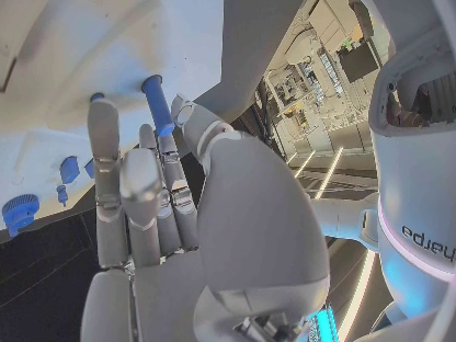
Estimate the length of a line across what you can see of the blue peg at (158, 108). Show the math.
True size ≈ 4.7 cm
Opposite edges: (150, 77), (165, 135)
Apparent size = √((165 − 150)² + (135 − 77)²) = 60 px
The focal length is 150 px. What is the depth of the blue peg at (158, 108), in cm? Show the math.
Distance from the camera = focal length × true size ÷ apparent size = 150 × 4.7 ÷ 60 = 11.8 cm
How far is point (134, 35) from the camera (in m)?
0.079
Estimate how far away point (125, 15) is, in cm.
6.3
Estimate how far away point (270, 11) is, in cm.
13.5
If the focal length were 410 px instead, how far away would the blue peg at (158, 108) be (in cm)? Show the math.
Distance from the camera = focal length × true size ÷ apparent size = 410 × 4.7 ÷ 60 = 32.1 cm
